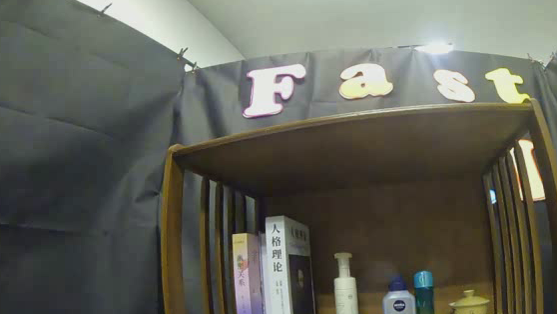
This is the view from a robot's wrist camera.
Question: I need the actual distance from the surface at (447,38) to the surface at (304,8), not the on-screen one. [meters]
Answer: They're about 1.31 meters apart.

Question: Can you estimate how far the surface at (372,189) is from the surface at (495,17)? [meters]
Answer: They're about 2.63 meters apart.

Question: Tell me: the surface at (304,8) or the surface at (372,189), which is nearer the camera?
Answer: The surface at (372,189) is closest.

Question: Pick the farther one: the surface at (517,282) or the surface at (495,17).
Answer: Looks like the surface at (495,17).

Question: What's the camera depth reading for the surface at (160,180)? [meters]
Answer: Looks like 1.20 meters.

